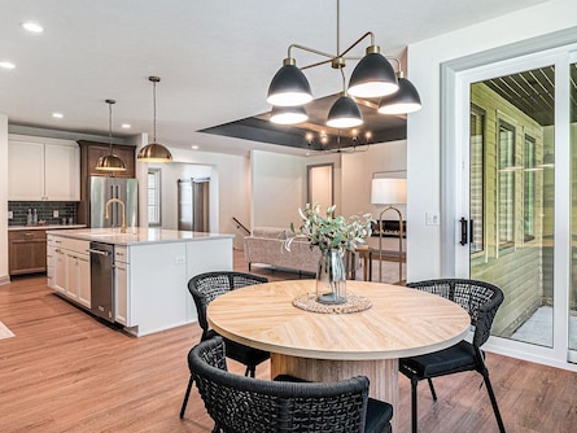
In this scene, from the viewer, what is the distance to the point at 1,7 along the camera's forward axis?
262 centimetres

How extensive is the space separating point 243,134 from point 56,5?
5371mm

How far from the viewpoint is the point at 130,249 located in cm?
353

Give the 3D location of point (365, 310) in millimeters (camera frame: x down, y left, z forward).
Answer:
(409, -330, 1753)

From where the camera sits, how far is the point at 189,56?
3.60 m

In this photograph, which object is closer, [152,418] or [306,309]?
[306,309]

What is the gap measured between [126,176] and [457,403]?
22.1ft

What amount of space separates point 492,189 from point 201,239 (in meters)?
2.71

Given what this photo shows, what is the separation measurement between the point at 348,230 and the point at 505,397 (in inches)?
63.6

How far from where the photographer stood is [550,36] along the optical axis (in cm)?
277

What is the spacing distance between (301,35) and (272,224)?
7089 mm

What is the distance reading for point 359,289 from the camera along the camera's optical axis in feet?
7.16

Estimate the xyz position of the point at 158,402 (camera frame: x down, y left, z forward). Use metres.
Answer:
(1.14, 0.80, 2.43)

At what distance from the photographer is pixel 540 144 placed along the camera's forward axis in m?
2.98

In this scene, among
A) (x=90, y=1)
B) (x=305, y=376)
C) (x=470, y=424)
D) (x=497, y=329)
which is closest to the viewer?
(x=305, y=376)

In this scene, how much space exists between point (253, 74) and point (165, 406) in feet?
10.4

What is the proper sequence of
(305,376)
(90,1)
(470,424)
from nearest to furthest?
(305,376) < (470,424) < (90,1)

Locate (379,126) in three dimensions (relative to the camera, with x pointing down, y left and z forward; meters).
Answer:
(-1.91, -1.91, 8.45)

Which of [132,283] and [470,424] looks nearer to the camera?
[470,424]

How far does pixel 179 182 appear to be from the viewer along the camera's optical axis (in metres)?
9.96

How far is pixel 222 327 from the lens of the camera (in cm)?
150

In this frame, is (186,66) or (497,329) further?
(186,66)

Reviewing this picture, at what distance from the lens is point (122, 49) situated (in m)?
3.41
